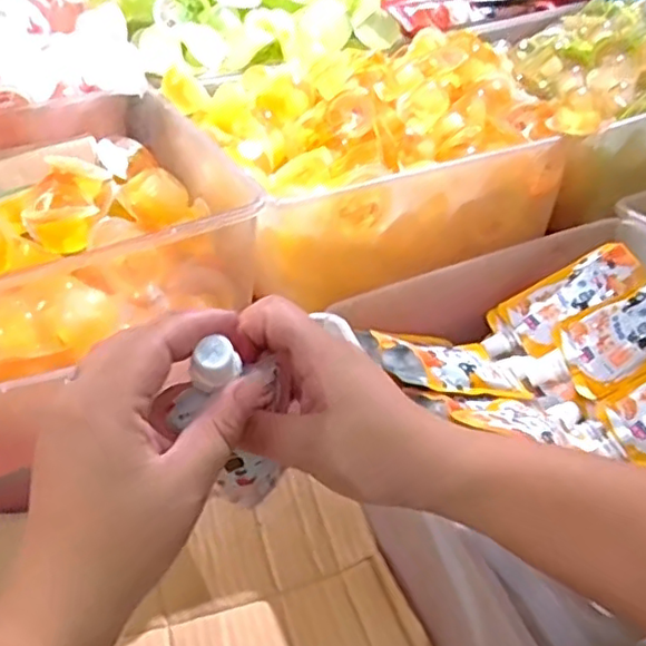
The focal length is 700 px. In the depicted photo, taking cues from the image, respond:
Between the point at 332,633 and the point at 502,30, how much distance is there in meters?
0.697

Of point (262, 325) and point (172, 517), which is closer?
point (172, 517)

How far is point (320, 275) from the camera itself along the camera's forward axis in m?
0.549

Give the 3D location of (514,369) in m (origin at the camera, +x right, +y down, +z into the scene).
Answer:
(0.140, 0.035, 0.517)

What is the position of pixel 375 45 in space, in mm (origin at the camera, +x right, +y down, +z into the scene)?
(59, -311, 816)

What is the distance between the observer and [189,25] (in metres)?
0.743

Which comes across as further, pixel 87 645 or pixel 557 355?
pixel 557 355

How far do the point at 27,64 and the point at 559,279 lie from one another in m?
0.538

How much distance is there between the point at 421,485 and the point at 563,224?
46.4 cm

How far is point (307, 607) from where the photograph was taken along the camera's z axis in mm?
443

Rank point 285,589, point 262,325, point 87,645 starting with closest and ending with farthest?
point 87,645, point 262,325, point 285,589

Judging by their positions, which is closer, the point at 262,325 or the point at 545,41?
the point at 262,325

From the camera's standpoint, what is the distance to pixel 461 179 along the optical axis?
54.6cm

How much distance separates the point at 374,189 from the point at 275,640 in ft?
1.034

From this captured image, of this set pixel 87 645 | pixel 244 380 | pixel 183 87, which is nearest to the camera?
pixel 87 645

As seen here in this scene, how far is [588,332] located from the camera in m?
0.504

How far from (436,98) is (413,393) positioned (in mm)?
293

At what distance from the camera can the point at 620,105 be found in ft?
2.114

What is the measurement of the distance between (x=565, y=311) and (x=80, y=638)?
1.425 ft

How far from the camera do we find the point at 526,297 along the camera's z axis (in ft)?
1.877

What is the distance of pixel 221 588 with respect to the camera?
45.5 centimetres

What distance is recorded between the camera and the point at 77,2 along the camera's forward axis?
0.799 m

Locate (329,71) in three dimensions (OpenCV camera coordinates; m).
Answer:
(0.006, -0.244, 0.704)
